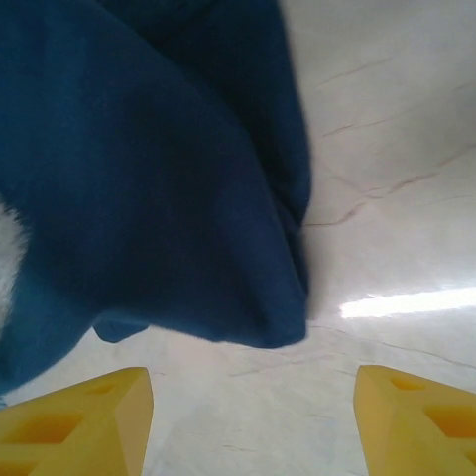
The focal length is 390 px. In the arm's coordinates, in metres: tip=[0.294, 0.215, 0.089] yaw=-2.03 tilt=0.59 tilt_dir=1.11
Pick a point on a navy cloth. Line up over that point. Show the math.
Navy cloth: at (193, 131)
Spot straight below the gripper: (362, 253)
Gap right in the image ≈ -0.055 m
Gap up in the image ≈ 0.046 m
Image right, in the arm's axes = (cos(yaw), sin(yaw)) = (cos(-2.03), sin(-2.03)) = (-0.443, -0.896)
Image up, in the arm's axes = (-sin(yaw), cos(yaw)) = (0.896, -0.443)
Move = gap right · image right + gap up · image up = -0.055 · (-0.443, -0.896) + 0.046 · (0.896, -0.443) = (0.066, 0.029) m
New position = tip + move = (0.294, 0.215) + (0.066, 0.029) = (0.360, 0.244) m
Length of the move = √(0.066² + 0.029²) = 0.072 m
Lined up already (within 0.02 m)? 0.072 ≥ 0.02, so no
